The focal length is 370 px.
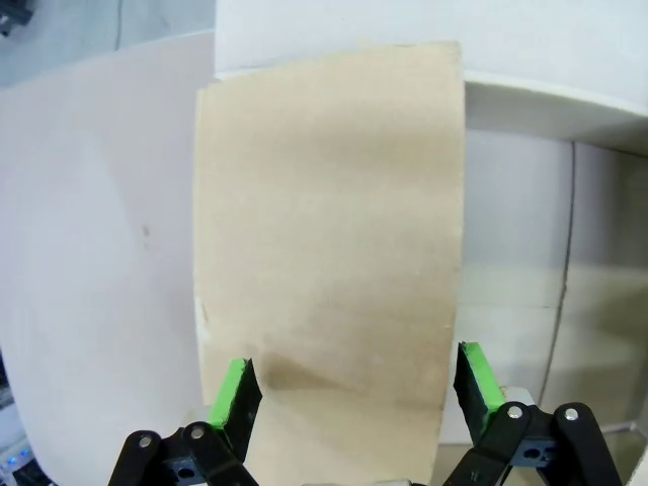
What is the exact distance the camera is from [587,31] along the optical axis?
0.122m

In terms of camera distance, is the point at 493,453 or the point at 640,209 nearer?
the point at 493,453

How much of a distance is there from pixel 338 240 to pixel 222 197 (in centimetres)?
6.0

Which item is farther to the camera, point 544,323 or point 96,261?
point 96,261

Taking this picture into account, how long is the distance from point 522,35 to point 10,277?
1.767 feet

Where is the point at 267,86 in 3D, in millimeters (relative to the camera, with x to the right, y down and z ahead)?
(-23, -67, 140)

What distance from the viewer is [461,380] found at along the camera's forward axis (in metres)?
0.123

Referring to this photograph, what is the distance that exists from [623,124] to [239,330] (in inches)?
9.26

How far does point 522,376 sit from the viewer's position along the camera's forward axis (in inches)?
9.69

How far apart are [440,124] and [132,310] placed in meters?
0.302

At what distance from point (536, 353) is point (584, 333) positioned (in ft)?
0.147

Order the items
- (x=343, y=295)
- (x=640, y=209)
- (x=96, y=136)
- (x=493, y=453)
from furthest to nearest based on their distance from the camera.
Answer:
(x=96, y=136) → (x=640, y=209) → (x=343, y=295) → (x=493, y=453)

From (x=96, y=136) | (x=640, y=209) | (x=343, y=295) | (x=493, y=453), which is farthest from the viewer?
(x=96, y=136)

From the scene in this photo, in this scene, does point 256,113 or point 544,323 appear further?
point 544,323

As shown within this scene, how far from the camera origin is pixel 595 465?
6.1cm

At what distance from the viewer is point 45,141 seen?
30.0 cm

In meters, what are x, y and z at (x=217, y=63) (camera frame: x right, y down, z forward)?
(-0.052, -0.090, 0.159)

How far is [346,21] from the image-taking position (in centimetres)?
14.4

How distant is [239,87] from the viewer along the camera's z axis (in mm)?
147

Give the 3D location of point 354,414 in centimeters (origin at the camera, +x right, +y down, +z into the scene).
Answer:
(1.2, 6.5, 13.4)

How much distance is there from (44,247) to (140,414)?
20.6 centimetres

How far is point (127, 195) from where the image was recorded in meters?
0.287

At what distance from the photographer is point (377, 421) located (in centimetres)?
12.8
